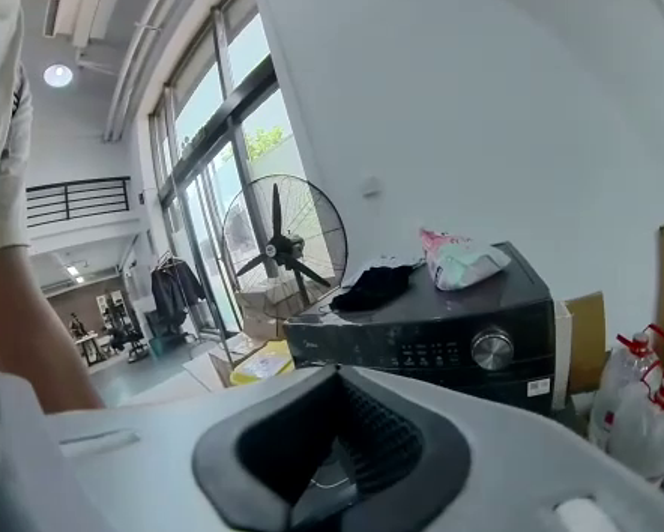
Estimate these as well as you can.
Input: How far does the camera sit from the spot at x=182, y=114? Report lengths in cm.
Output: 255.8
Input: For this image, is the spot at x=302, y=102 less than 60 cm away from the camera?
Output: no
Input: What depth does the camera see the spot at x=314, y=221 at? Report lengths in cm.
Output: 118.8
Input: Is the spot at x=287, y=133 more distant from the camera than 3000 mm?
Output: no
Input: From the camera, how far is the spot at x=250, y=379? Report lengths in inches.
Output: 35.3
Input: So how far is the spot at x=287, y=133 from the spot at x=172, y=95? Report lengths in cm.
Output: 294.1
